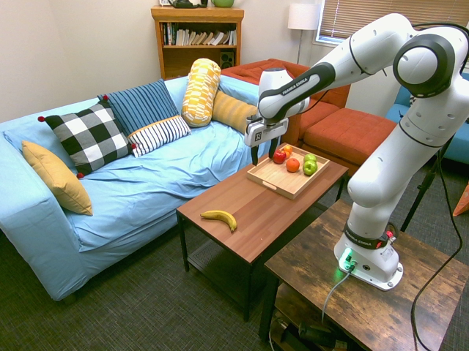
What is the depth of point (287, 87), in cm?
79.9
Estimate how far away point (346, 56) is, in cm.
70.6
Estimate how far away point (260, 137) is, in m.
1.029
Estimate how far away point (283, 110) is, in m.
0.833
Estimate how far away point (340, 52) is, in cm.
71.6
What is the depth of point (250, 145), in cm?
101.6
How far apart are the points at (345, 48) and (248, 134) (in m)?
0.406
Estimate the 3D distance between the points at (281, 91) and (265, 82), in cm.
13.8
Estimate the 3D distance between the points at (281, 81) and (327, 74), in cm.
21.4
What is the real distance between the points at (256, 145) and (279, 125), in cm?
12.2
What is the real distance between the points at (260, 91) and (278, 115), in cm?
15.6
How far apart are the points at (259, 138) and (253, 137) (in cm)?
3.5
